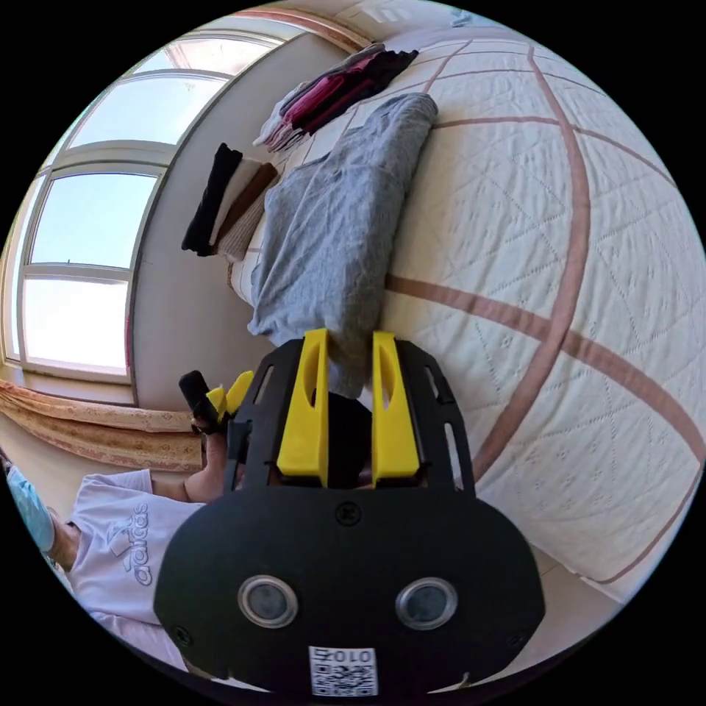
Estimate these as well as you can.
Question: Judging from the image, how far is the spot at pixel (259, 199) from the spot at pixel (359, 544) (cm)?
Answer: 78.9

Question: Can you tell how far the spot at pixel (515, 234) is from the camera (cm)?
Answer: 7.4

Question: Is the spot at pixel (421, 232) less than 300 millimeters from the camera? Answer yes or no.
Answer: yes

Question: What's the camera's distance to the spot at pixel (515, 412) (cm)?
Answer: 8.0

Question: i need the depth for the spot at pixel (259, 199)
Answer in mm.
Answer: 498

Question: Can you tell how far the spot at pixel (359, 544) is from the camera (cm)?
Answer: 3.8

